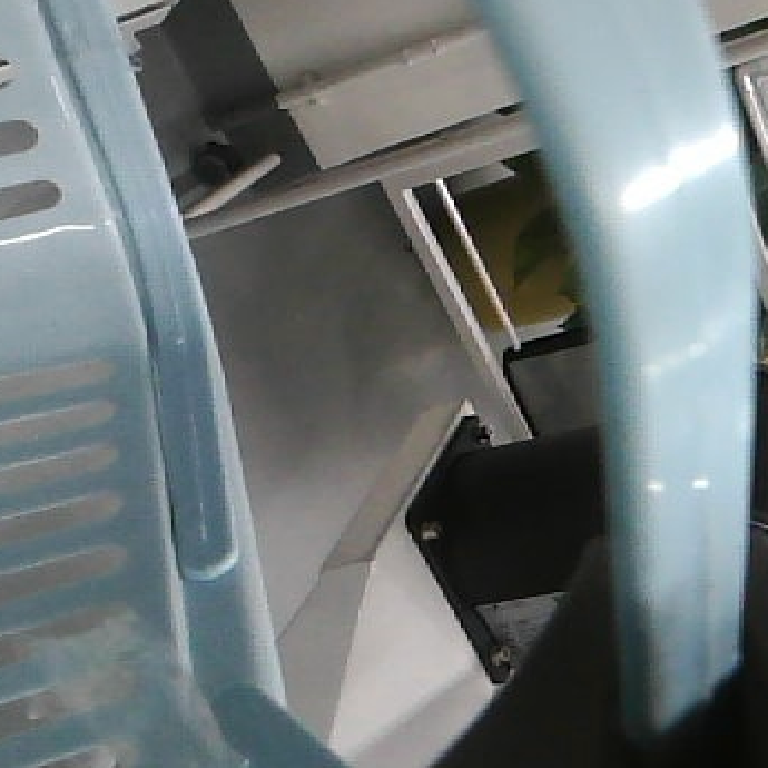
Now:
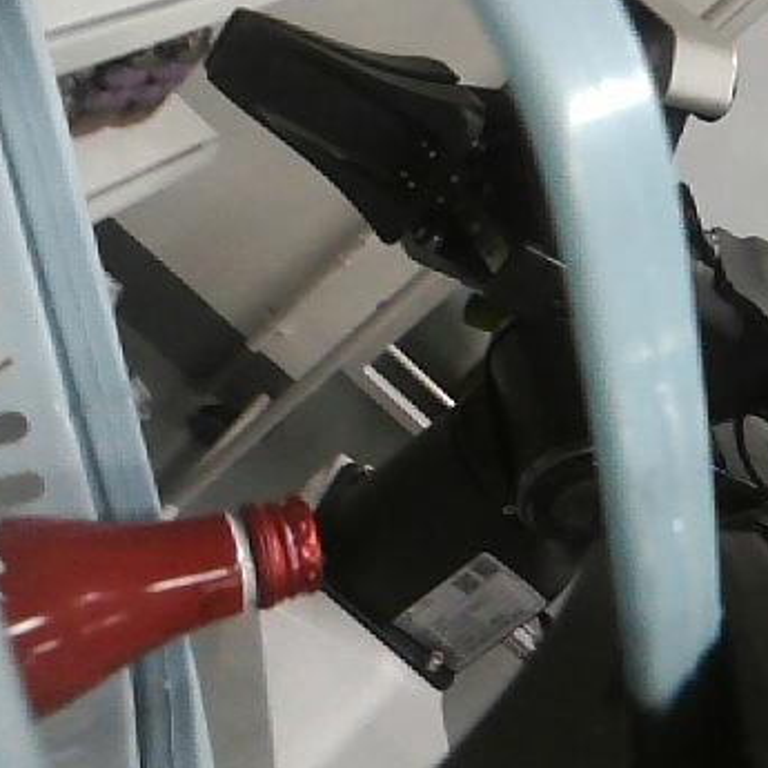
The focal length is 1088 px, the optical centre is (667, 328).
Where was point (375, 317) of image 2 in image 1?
[429, 139]
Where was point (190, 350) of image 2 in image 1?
[217, 82]
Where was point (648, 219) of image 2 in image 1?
moved
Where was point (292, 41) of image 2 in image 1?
moved
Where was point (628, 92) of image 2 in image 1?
moved
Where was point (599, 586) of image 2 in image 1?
on the gripper
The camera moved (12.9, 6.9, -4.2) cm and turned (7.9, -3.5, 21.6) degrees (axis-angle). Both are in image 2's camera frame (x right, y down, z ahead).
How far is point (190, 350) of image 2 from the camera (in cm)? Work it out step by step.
Same point in image 1: (217, 82)
Lens distortion: small
Without the rotation = (217, 82) rotated by (-7.9, 3.5, -21.6) degrees = (267, 399)
Disparity in x = 267 - 190 = 77 px
Pixels from centre = 267 - 667 = -400 px
Depth = (focal length * move right - pixels from centre * move ahead) / disparity = (1088 * 12.9 - (-400) * (-4.2)) / 77 = (14035.2 - 1680) / 77 = 12355.2 / 77 = 160.5 cm
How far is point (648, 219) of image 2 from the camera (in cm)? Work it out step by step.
Same point in image 1: it moved, so can't triangulate
Depth ~ 8.0 cm
